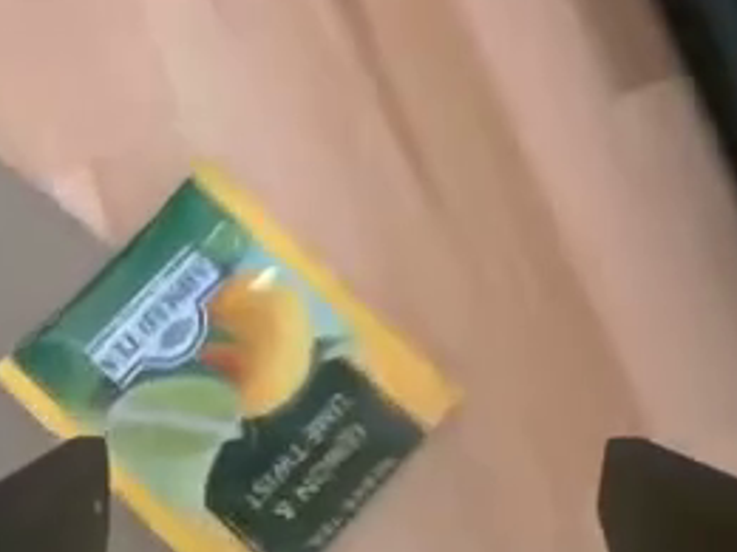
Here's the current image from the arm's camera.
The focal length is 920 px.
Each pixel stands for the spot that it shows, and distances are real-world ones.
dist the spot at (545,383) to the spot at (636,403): 2 cm
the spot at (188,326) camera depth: 19 cm
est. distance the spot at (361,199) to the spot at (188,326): 5 cm
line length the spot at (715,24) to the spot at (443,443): 11 cm
